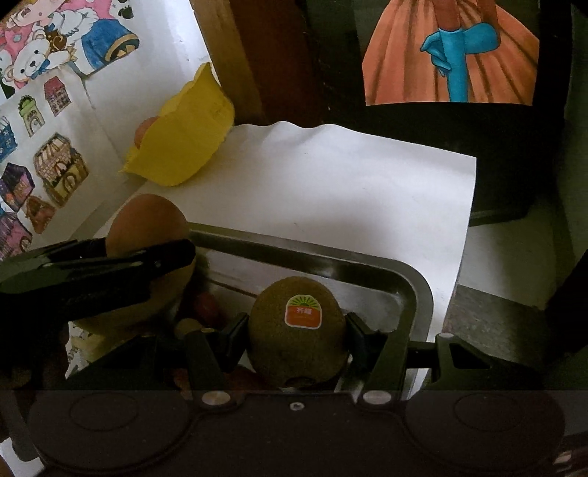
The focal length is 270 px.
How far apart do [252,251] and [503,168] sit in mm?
985

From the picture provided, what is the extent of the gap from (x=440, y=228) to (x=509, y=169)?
875 mm

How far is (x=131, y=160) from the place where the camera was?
0.943 ft

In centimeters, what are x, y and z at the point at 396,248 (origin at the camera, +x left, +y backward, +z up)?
(-8.8, -23.4, 0.4)

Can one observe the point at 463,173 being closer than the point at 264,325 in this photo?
No

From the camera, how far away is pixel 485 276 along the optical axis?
83.2 cm

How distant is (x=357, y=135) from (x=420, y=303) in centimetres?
28.6

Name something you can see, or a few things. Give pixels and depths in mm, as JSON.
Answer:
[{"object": "stickered kiwi", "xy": [297, 330], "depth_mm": 114}, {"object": "white desk", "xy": [330, 191], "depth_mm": 301}]

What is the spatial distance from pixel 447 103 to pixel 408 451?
824mm

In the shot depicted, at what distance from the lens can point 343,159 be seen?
0.33 m

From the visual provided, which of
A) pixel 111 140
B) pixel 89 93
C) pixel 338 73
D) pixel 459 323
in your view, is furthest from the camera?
pixel 459 323

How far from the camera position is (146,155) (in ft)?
0.95

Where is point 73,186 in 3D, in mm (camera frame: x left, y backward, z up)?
(356, -321, 105)

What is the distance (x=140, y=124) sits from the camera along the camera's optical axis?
39.9 cm

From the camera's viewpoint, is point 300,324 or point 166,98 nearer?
point 300,324

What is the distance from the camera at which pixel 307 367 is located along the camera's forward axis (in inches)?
4.32

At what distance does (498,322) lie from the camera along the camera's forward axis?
0.71 m

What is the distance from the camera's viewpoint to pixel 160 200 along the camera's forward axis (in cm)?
18.2
